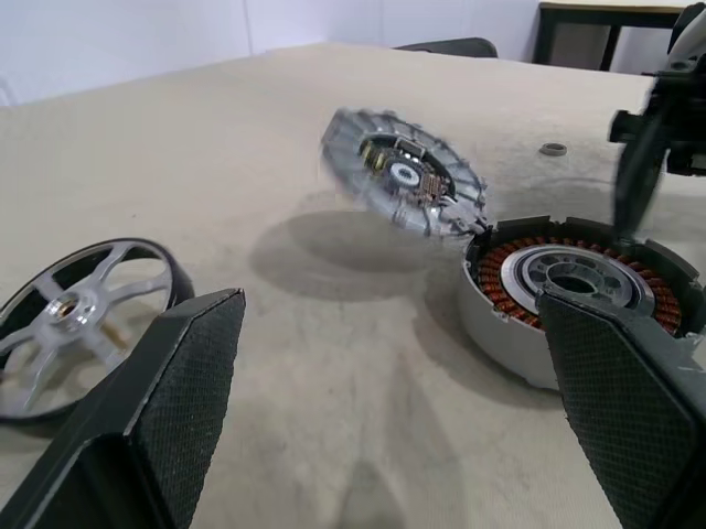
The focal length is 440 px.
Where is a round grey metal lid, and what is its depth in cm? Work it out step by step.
Location: (408, 176)
Opposite edges: (328, 128), (487, 221)
Span in pixels = √((487 − 328)² + (221 − 128)²) = 184 px
True span ≈ 8.4 cm
Depth = focal length × true span / span in pixels = 440 × 8.4 / 184 = 20.1 cm
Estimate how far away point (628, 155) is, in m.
0.18
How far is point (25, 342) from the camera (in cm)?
17.2
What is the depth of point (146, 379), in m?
0.06
